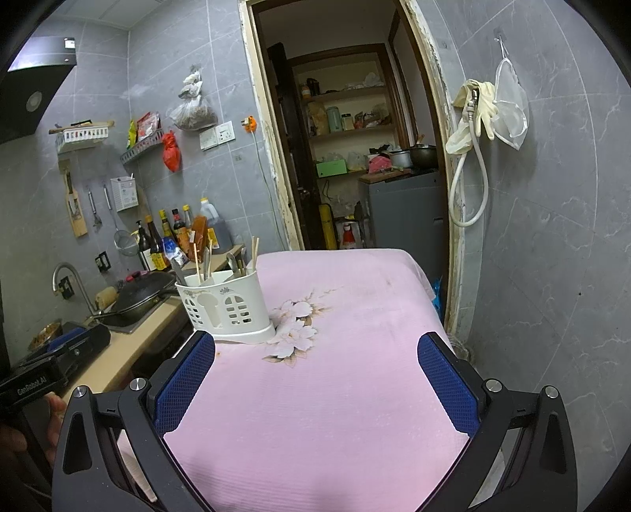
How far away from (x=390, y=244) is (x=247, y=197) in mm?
826

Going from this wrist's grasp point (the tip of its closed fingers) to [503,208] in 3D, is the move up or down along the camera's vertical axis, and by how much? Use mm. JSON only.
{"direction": "up", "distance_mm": 229}

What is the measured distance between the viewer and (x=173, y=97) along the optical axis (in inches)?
31.83

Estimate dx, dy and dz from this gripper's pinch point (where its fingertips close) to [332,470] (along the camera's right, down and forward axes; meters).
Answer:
(0.019, 0.182, 0.056)

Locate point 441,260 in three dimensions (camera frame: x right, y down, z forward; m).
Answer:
(0.795, -0.012, 1.350)

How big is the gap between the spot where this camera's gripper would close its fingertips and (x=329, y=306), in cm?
36.8

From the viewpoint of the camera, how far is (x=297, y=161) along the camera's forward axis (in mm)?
1666

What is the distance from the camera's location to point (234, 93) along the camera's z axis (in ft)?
2.610

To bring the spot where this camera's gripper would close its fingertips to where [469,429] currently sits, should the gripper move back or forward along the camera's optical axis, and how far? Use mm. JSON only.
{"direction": "back", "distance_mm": 75}

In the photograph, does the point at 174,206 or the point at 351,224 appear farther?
the point at 351,224

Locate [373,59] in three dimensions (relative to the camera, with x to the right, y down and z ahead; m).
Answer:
(0.550, -1.868, 1.583)

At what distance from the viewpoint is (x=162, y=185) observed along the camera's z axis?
3.296ft

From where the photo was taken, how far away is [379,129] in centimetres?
191.8

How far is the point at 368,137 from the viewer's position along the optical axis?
197.0cm

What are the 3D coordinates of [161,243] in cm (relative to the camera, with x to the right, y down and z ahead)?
(-66.5, -8.5, 91.5)

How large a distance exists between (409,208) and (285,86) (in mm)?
1287

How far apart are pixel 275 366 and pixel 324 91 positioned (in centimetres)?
228.1

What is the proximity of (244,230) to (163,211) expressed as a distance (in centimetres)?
44.6

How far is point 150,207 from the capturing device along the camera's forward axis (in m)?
1.057

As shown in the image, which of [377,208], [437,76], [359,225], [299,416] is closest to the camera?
[299,416]

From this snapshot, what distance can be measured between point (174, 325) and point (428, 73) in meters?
1.291

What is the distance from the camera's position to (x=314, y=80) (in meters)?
1.742

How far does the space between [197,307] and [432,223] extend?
1.283 metres

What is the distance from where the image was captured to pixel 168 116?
853 mm

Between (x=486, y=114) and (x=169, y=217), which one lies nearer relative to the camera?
(x=486, y=114)

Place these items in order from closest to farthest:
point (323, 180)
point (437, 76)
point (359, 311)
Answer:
point (359, 311) → point (437, 76) → point (323, 180)

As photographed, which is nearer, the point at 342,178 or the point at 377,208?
the point at 377,208
